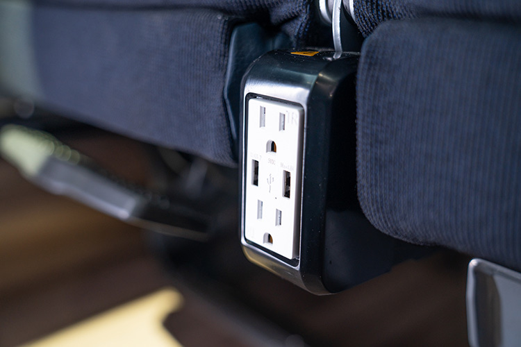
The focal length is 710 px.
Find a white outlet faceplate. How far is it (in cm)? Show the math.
Position in the image: (274, 176)
Edge pixels: (272, 101), (274, 251)
Apparent span = √((274 - 272)² + (251 - 101)²) = 150 px
Physical span ≈ 6.7 cm
Depth = focal length · physical span / apparent span = 710 · 6.7 / 150 = 31.7 cm
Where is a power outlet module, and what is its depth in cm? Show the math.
Position in the image: (306, 173)
Edge pixels: (283, 51), (325, 292)
Apparent span = √((325 - 283)² + (292 - 51)²) = 245 px
Physical span ≈ 10.6 cm
Depth = focal length · physical span / apparent span = 710 · 10.6 / 245 = 30.7 cm
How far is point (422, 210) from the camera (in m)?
0.278
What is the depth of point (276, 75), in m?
0.305
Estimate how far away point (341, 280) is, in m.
0.319
